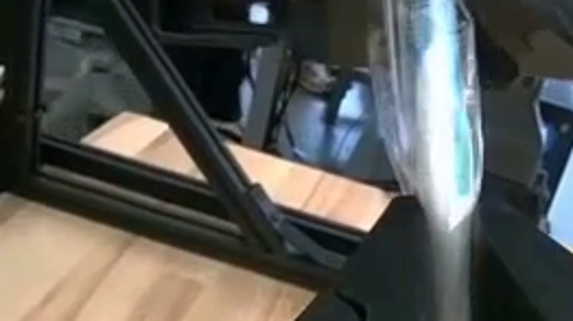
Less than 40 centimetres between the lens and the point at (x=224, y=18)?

yes

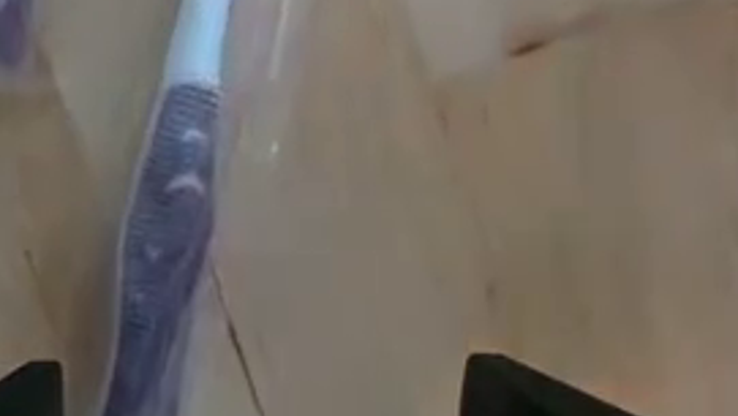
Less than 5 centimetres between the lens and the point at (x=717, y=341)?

no

